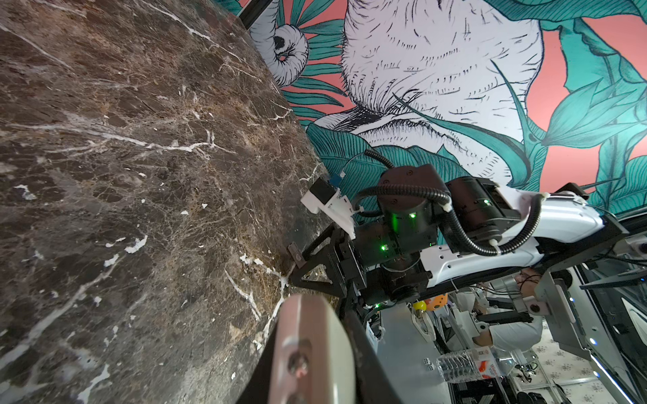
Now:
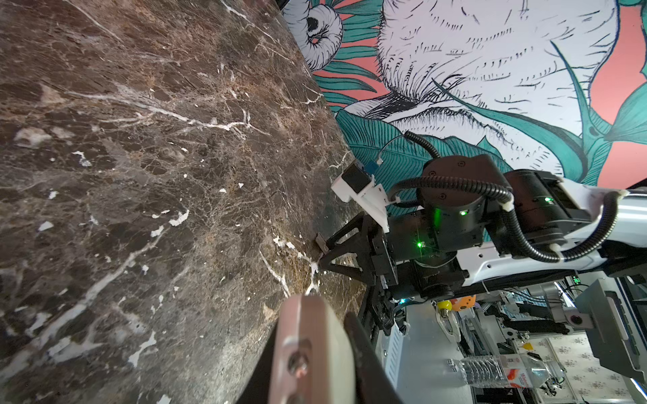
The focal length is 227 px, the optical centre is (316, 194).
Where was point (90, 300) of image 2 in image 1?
[34, 339]
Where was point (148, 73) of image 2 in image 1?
[102, 100]
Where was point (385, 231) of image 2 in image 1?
[352, 238]
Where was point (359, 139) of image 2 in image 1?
[330, 151]
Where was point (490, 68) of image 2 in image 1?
[442, 83]
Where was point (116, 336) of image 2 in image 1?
[64, 374]
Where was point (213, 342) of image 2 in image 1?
[174, 368]
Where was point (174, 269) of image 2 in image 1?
[130, 298]
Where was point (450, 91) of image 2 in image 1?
[409, 104]
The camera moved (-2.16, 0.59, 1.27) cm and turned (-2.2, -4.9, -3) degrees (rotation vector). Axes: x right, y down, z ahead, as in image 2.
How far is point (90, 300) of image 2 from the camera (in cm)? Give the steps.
Same point in image 1: (34, 339)
Lens distortion: small, but non-square pixels can throw off triangulation
Depth by eye ≈ 14.3 cm
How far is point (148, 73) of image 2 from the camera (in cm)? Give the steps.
Same point in image 1: (102, 100)
Lens distortion: small, but non-square pixels can throw off triangulation
Depth by eye ≈ 23.7 cm
